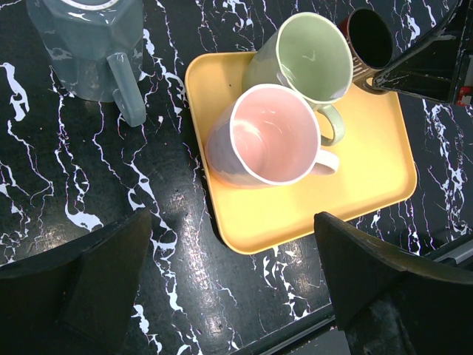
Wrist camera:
required lateral move for the grey-teal mug @ [92, 37] = left
lateral correction for the yellow tray @ [375, 177] = right
the handle @ [127, 96] left-right relation to gripper = left
gripper approach offset of the yellow tray @ [375, 177] (cm) = 17.9
